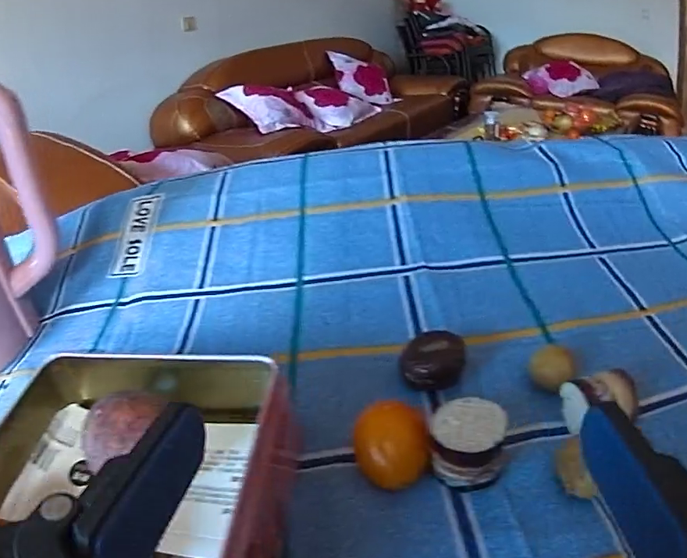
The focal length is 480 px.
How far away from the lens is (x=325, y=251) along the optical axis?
37.0cm

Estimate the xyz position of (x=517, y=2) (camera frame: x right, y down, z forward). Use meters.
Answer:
(1.481, -2.444, 3.483)

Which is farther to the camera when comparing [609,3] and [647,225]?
[609,3]

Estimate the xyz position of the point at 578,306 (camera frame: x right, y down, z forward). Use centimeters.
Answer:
(15.6, 1.9, 29.1)

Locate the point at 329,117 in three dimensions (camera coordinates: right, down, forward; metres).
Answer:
(-0.086, -0.848, 2.414)

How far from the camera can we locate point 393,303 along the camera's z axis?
32.1 centimetres

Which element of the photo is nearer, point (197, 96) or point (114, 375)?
point (114, 375)

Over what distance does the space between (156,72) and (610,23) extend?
138.40 inches

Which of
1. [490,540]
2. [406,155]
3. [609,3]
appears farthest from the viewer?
[609,3]

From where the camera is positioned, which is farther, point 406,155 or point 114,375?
point 406,155

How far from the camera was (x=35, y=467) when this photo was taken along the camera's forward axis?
211 mm

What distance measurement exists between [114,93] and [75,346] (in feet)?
7.64

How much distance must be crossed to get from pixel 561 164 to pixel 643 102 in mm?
3021

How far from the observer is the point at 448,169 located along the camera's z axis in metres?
0.42

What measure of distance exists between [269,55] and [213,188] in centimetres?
263.4

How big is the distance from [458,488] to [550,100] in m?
3.16

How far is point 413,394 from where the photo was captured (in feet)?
0.82

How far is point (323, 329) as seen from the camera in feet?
1.01

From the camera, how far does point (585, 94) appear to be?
9.228ft

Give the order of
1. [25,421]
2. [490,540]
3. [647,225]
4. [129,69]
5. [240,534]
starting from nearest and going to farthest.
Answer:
[240,534] < [490,540] < [25,421] < [647,225] < [129,69]

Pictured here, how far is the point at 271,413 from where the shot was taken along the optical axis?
0.19 m

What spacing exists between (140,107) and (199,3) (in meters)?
0.75

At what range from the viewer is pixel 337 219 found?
39.3 cm
